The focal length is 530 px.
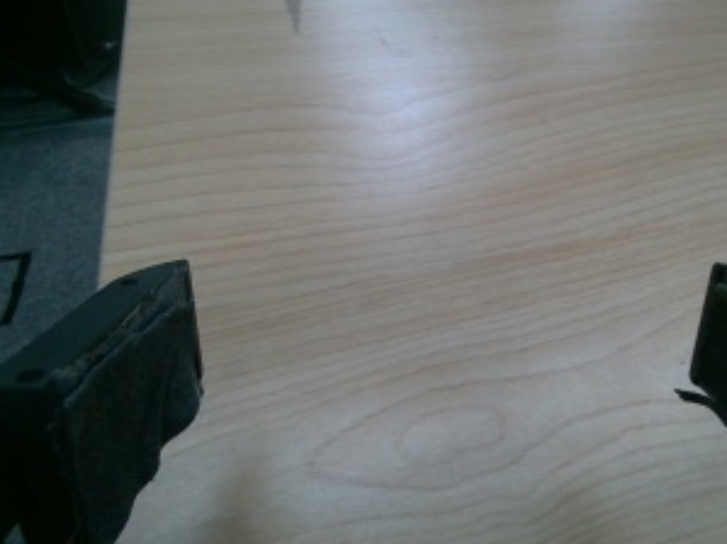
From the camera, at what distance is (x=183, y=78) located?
203 mm

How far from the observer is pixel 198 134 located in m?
0.183

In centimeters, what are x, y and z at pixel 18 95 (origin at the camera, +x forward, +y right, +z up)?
(138.2, -87.5, 44.8)

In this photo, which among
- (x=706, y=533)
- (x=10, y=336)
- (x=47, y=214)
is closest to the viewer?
(x=706, y=533)

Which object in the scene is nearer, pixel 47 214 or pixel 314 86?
pixel 314 86

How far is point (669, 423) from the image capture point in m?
0.118

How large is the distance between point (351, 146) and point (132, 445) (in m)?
0.129

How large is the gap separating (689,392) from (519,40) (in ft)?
0.545

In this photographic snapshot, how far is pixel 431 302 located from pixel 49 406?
0.096 m

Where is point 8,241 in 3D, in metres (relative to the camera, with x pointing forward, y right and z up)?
(1.092, -0.711, 0.061)

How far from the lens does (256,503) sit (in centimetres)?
10.9

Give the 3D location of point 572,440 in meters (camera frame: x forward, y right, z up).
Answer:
(0.116, 0.047, -0.038)

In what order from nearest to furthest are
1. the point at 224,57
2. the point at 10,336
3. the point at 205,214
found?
the point at 205,214 → the point at 224,57 → the point at 10,336

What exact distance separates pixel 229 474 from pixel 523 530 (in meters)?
0.062

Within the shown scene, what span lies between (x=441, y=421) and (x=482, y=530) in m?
0.024

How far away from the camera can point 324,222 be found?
0.158 m

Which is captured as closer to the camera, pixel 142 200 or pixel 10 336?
pixel 142 200

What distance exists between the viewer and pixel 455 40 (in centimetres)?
22.5

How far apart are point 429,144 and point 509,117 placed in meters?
0.035

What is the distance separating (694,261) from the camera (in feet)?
0.486

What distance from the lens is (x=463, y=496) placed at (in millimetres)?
109

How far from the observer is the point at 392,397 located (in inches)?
4.84

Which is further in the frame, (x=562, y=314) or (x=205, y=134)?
(x=205, y=134)
